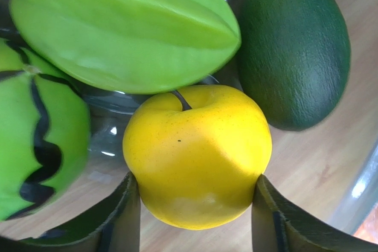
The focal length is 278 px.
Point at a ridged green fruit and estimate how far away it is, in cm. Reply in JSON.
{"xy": [123, 34], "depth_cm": 10.9}
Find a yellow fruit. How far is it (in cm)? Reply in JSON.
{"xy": [198, 158], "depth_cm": 11.8}
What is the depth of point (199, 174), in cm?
12.0
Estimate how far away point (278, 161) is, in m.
0.21
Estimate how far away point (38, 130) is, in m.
0.10
